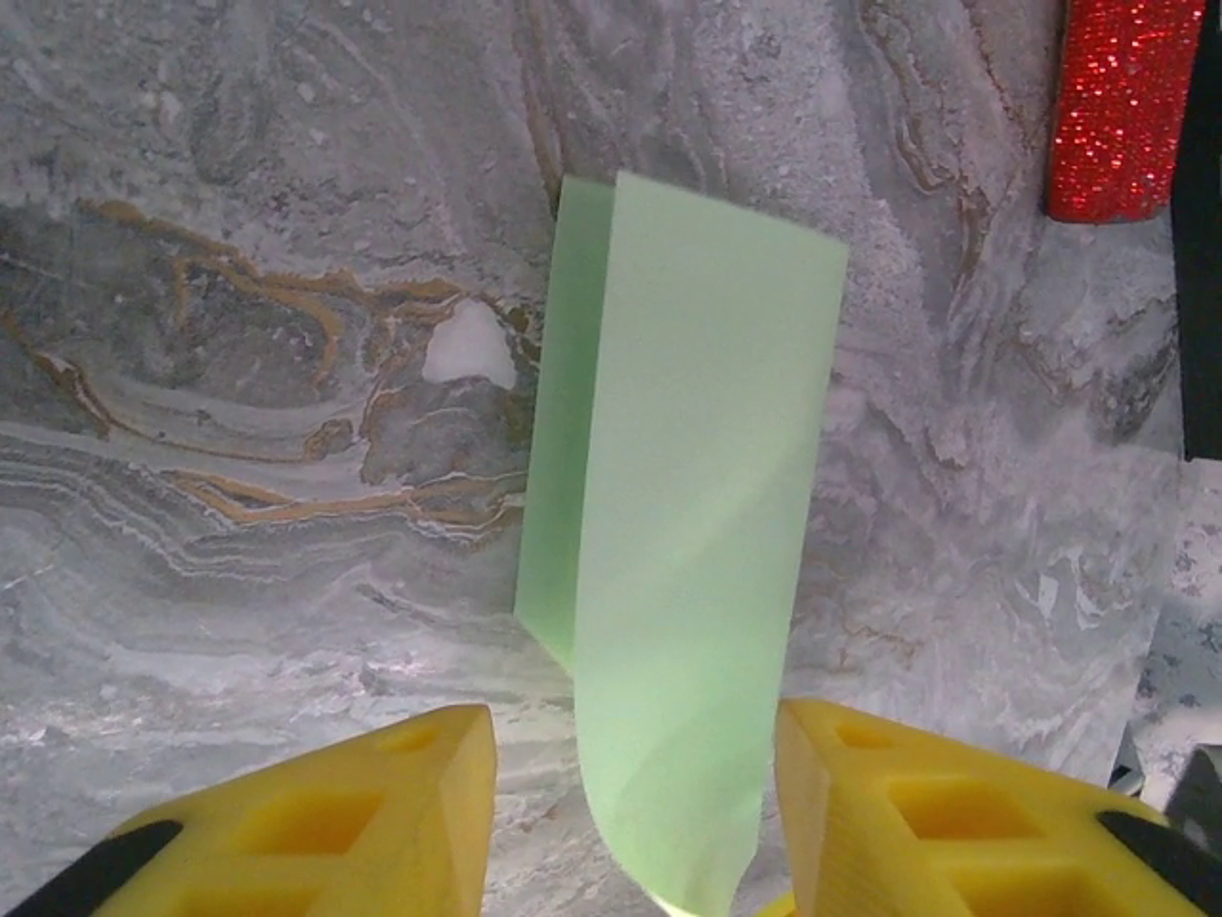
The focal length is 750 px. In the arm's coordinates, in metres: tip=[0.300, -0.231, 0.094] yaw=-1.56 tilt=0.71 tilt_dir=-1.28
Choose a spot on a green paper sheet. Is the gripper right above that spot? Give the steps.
Green paper sheet: at (694, 306)
Going straight down, the gripper lands at: (381, 551)
Offset right in the picture ≈ 0.065 m
Offset up in the picture ≈ 0.047 m
Picture right, in the arm's axes = (cos(yaw), sin(yaw)) = (cos(-1.56), sin(-1.56)) = (0.011, -1.000)
Picture up, in the arm's axes = (-sin(yaw), cos(yaw)) = (1.000, 0.011)
Move = offset right · picture right + offset up · picture up = 0.065 · (0.011, -1.000) + 0.047 · (1.000, 0.011) = (0.048, -0.064) m
Target = tip + move = (0.300, -0.231) + (0.048, -0.064) = (0.348, -0.295) m
Length of the move = √(0.048² + (-0.064)²) = 0.080 m
Lined up (within 0.02 m)? 0.080 ≥ 0.02, so no
